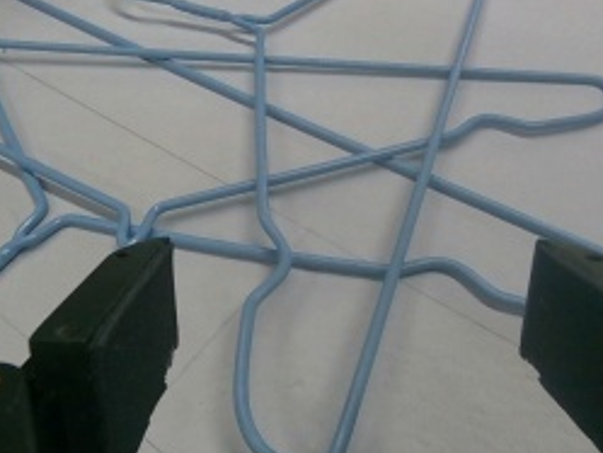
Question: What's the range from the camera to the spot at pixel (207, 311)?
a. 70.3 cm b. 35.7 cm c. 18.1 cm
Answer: c. 18.1 cm

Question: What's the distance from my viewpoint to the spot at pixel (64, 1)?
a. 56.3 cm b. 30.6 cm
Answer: b. 30.6 cm

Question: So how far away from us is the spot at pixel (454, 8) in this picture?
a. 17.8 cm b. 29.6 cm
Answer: b. 29.6 cm

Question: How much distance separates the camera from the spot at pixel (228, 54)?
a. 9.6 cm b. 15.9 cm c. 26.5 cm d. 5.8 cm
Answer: c. 26.5 cm

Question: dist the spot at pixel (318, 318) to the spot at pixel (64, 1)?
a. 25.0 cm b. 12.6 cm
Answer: a. 25.0 cm

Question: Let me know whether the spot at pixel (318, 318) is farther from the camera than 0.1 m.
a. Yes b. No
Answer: a. Yes

